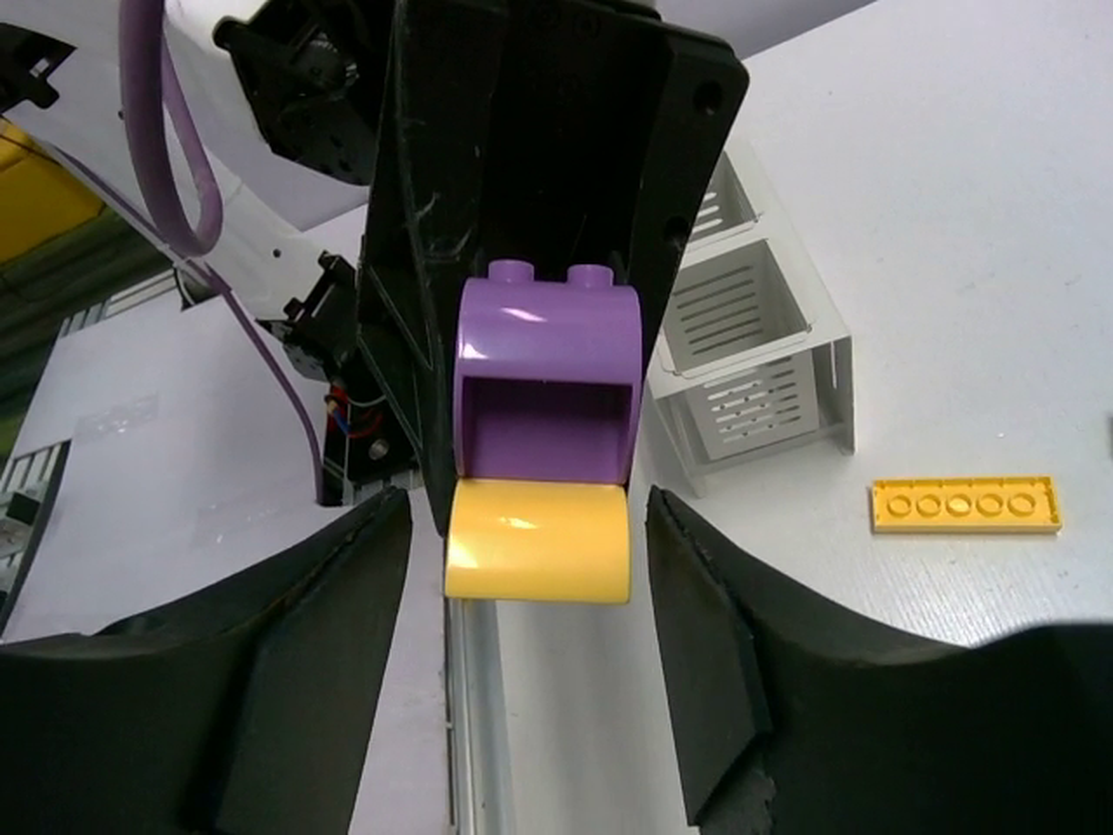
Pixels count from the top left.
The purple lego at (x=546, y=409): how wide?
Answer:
0.031 metres
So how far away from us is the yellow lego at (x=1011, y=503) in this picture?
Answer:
0.387 metres
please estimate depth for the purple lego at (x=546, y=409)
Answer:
0.127 metres
